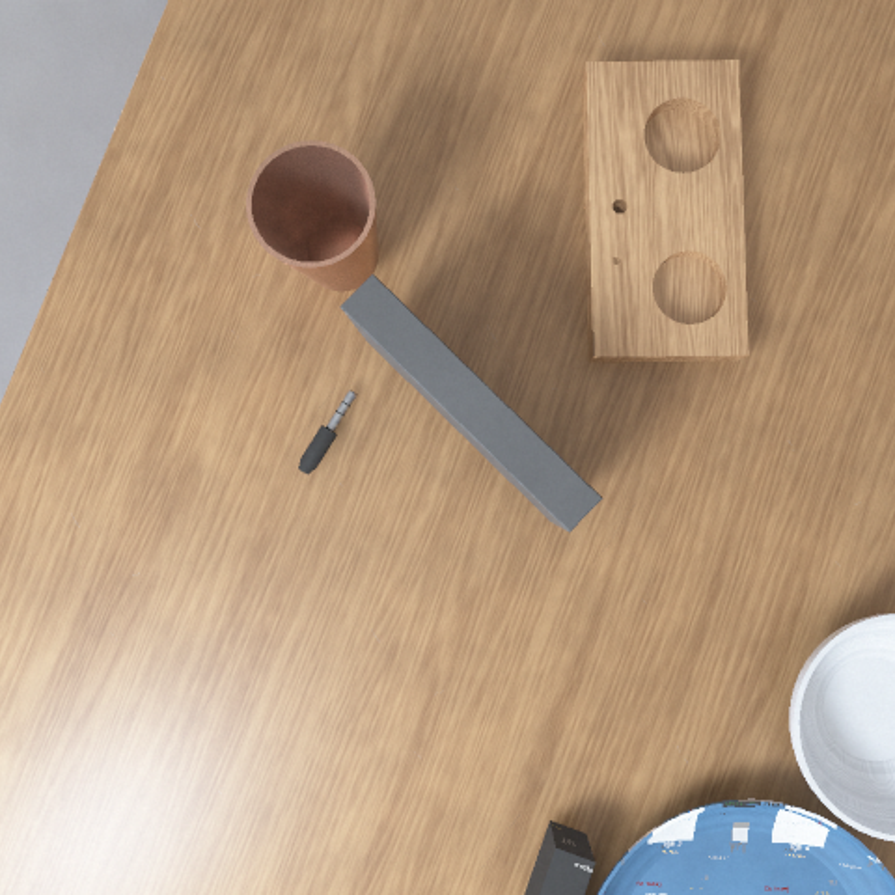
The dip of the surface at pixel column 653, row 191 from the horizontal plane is 0°.
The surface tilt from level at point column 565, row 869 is 0°.
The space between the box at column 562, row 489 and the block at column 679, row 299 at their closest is 70 millimeters.
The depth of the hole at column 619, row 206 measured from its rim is 13 millimeters.
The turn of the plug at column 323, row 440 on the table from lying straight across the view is 58°.
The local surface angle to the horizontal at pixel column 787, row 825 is 28°.
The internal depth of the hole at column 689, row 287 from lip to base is 12 millimeters.
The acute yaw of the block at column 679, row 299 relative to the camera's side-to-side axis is 89°.
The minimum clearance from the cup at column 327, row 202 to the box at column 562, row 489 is 20 millimeters.
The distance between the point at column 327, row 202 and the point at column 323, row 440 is 154 millimeters.
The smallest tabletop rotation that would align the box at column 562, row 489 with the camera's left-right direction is 45°.
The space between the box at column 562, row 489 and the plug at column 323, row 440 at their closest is 30 millimeters.
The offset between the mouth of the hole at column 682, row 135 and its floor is 15 millimeters.
